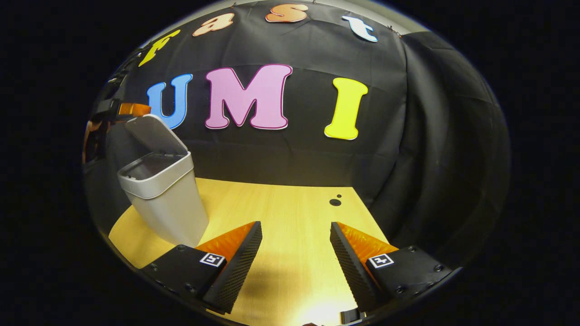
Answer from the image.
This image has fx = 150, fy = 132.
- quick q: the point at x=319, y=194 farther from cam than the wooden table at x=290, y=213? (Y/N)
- Y.
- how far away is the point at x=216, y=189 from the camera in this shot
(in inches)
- 24.3 inches.
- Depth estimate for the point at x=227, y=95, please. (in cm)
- 42.7 centimetres.
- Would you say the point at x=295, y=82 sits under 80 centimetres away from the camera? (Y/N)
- Y.
